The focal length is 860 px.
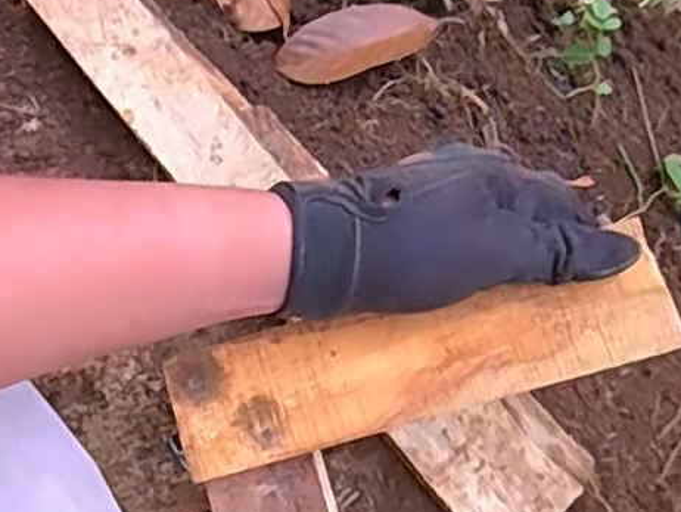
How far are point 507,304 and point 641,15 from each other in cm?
66.0

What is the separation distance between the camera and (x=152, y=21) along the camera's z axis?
2.096ft

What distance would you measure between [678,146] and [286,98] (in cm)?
39.2

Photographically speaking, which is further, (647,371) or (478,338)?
(647,371)

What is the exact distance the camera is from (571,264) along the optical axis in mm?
378

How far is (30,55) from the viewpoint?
65.4cm

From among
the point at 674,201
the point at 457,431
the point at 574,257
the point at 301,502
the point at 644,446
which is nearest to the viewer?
the point at 574,257

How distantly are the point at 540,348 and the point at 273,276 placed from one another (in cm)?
13.0

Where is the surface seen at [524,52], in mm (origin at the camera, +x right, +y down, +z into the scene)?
(169, -188, 795)

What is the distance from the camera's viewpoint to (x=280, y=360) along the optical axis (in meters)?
0.420

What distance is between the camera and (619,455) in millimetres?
577

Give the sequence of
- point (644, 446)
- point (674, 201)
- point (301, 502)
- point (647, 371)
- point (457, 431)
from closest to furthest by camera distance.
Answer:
point (301, 502), point (457, 431), point (644, 446), point (647, 371), point (674, 201)

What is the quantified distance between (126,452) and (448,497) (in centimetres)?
19.5

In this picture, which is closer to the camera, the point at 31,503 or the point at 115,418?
the point at 31,503

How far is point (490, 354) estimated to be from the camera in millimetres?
402

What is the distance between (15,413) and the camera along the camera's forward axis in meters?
0.398

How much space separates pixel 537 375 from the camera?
39.6 cm

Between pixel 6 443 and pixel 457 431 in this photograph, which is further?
pixel 457 431

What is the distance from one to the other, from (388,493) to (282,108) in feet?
0.998

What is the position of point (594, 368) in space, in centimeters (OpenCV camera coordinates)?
(11.5, 5.1, 39.2)

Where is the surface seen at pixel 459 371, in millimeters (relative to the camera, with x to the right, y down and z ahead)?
(55, 54, 404)

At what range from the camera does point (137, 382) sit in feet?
1.770

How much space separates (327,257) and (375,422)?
93mm
